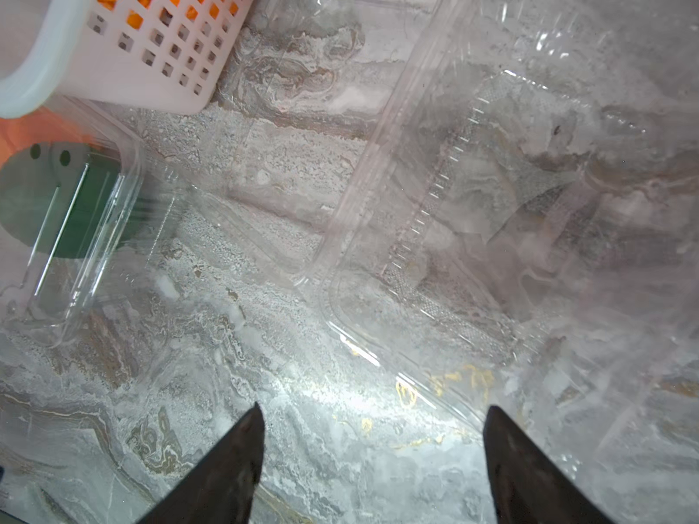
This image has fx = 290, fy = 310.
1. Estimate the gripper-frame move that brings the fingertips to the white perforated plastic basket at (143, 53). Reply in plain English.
In the end effector's own frame, reaching the white perforated plastic basket at (143, 53) takes a move of 11.7 cm to the left, 10.8 cm up and 11.4 cm forward.
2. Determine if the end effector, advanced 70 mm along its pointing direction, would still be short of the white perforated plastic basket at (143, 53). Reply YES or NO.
YES.
